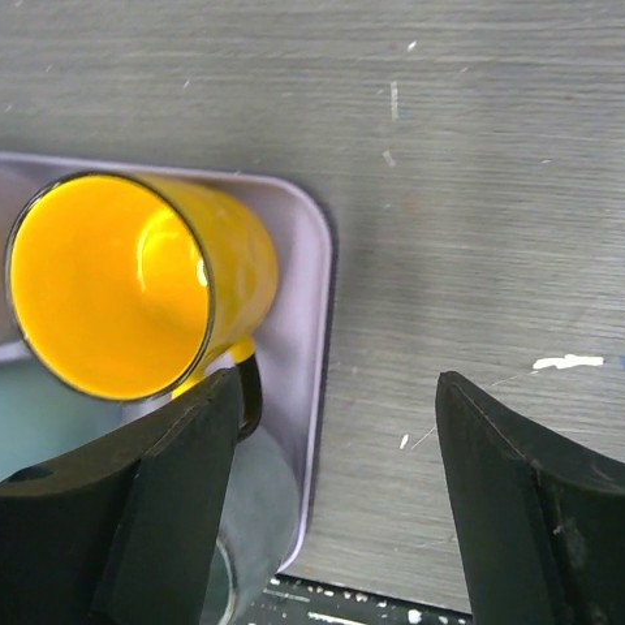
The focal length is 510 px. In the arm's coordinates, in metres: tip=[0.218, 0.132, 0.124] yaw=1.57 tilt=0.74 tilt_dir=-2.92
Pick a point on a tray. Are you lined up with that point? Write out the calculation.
Tray: pixel (293, 335)
Going straight down, the gripper lands at: (384, 319)
Gap right in the picture ≈ -0.047 m
Gap up in the picture ≈ -0.009 m
Picture right, in the arm's axes = (cos(yaw), sin(yaw)) = (cos(1.57), sin(1.57)) = (0.001, 1.000)
Picture up, in the arm's axes = (-sin(yaw), cos(yaw)) = (-1.000, 0.001)
Move = gap right × picture right + gap up × picture up = -0.047 × (0.001, 1.000) + (-0.009) × (-1.000, 0.001) = (0.009, -0.047) m
Goal = tip + move = (0.218, 0.132) + (0.009, -0.047) = (0.227, 0.085) m
Length of the move = √(0.009² + (-0.047)²) = 0.048 m
Lined up (within 0.02 m)? 0.048 ≥ 0.02, so no
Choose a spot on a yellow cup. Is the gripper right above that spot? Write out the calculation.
Yellow cup: pixel (143, 276)
Going straight down, the gripper lands at: (384, 319)
Gap right in the picture ≈ -0.125 m
Gap up in the picture ≈ 0.022 m
Picture right, in the arm's axes = (cos(yaw), sin(yaw)) = (cos(1.57), sin(1.57)) = (0.001, 1.000)
Picture up, in the arm's axes = (-sin(yaw), cos(yaw)) = (-1.000, 0.001)
Move = gap right × picture right + gap up × picture up = -0.125 × (0.001, 1.000) + 0.022 × (-1.000, 0.001) = (-0.022, -0.125) m
Goal = tip + move = (0.218, 0.132) + (-0.022, -0.125) = (0.196, 0.007) m
Length of the move = √((-0.022)² + (-0.125)²) = 0.127 m
Lined up (within 0.02 m)? 0.127 ≥ 0.02, so no
